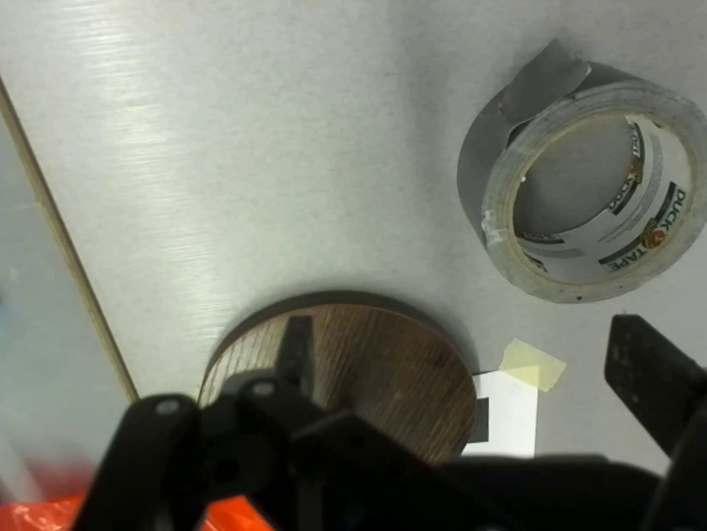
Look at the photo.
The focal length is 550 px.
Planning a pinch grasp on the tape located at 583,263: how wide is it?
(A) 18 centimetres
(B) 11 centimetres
B
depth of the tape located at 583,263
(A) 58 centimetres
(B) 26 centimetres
B
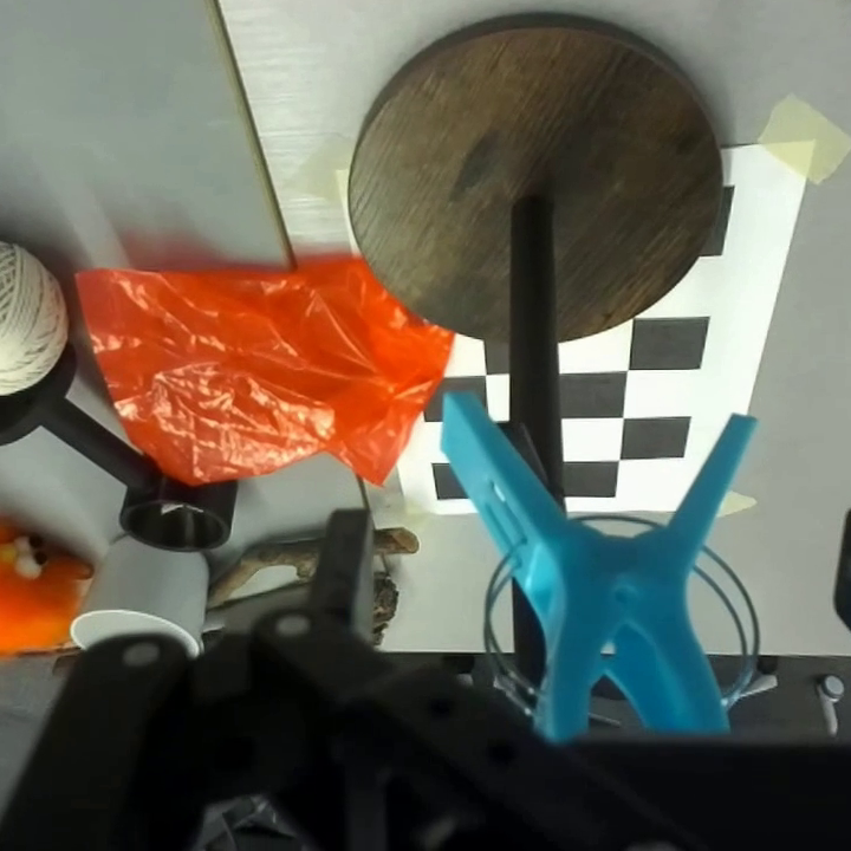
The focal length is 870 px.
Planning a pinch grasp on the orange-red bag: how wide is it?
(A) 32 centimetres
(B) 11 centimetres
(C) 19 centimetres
C
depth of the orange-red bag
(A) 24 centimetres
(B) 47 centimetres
B
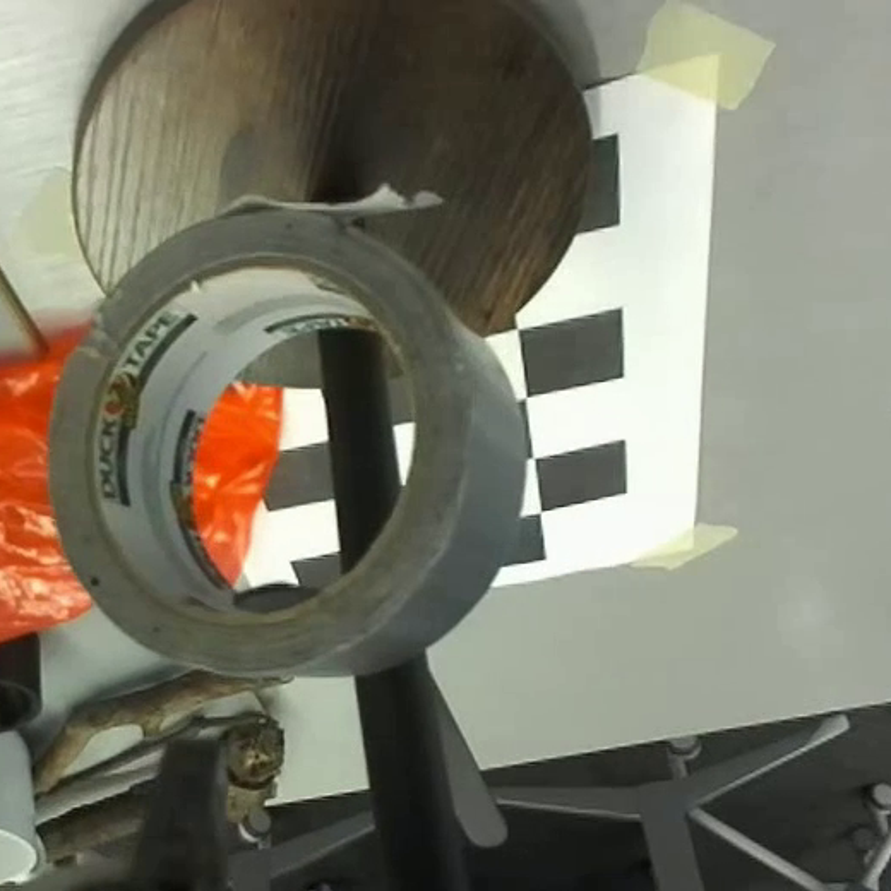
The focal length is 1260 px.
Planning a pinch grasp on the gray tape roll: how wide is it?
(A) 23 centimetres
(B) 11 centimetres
B
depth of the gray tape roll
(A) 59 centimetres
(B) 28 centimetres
B
